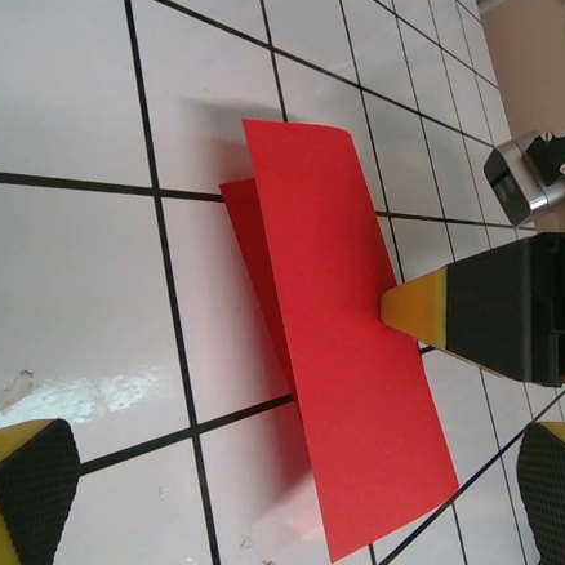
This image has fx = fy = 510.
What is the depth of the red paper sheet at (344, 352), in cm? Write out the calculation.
Physical size ~ 19.5 cm
Edges: (277, 123), (396, 527)
Size in the image = sqrt((396 - 277)**2 + (527 - 123)**2) = 421 px
Depth = focal length * physical size / size in the image = 510 * 19.5 / 421 = 23.6 cm
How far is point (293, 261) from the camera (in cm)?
22.9
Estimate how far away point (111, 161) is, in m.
0.205
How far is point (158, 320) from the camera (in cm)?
20.4
